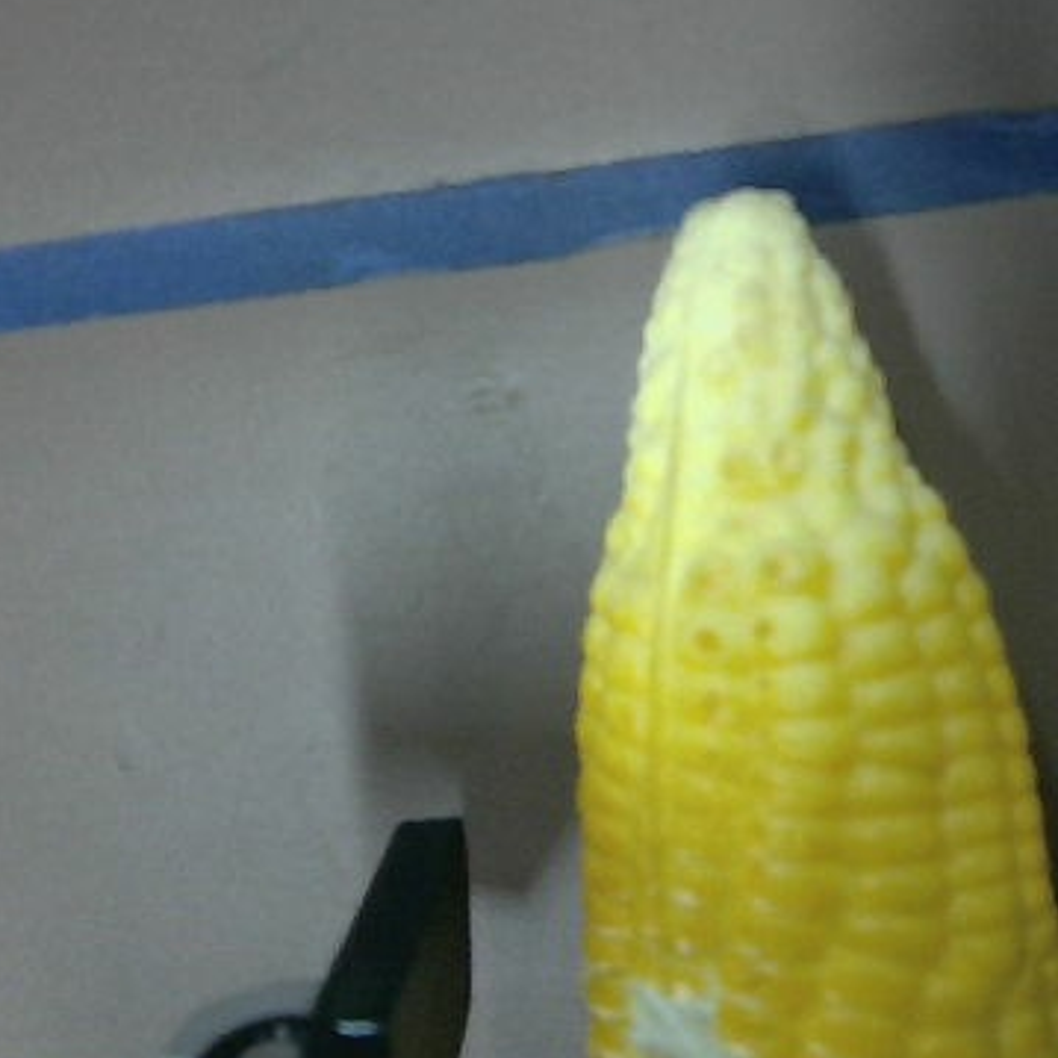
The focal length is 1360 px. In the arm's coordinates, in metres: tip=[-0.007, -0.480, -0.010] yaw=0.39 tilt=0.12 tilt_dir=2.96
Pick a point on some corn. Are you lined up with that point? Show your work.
Corn: pixel (823, 909)
Going straight down, the gripper lands at: (797, 871)
Error right in the picture ≈ 0.003 m
Error up in the picture ≈ 0.013 m (measured parallel to the ground, though from here the point appears below the landing spot)
Picture right, in the arm's axes = (cos(yaw), sin(yaw)) = (cos(0.39), sin(0.39)) = (0.925, 0.380)
Picture up, in the arm's axes = (-sin(yaw), cos(yaw)) = (-0.380, 0.925)
Move = error right · picture right + error up · picture up = 0.003 · (0.925, 0.380) + 0.013 · (-0.380, 0.925) = (-0.002, 0.013) m
Target = tip + move = (-0.007, -0.480) + (-0.002, 0.013) = (-0.009, -0.467) m
Distance to move = √((-0.002)² + 0.013²) = 0.013 m
Lined up (within 0.02 m)? 0.013 < 0.02, so yes
